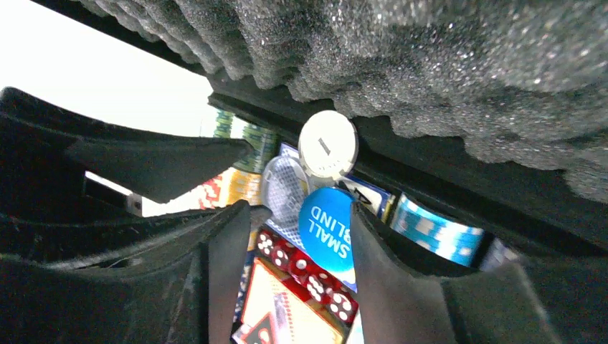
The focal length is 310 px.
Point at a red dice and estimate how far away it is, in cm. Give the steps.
Position in the image: (343, 306)
Edge pixels: (331, 294), (355, 314)
Span in the image = √((355 - 331)² + (314 - 294)²) = 31 px
Actual span ≈ 1.9 cm
Distance from the camera = focal length × actual span / span in the image = 310 × 1.9 / 31 = 19.0 cm
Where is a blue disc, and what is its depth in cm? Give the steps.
Position in the image: (323, 222)
Edge pixels: (325, 269), (326, 188)
Span in the image = √((326 - 325)² + (269 - 188)²) = 81 px
Actual span ≈ 4.9 cm
Distance from the camera = focal length × actual span / span in the image = 310 × 4.9 / 81 = 18.8 cm
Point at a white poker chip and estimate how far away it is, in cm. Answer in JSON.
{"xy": [328, 142], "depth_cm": 17.0}
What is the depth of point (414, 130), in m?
0.133
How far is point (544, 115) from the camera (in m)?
0.080
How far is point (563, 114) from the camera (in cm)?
7.6
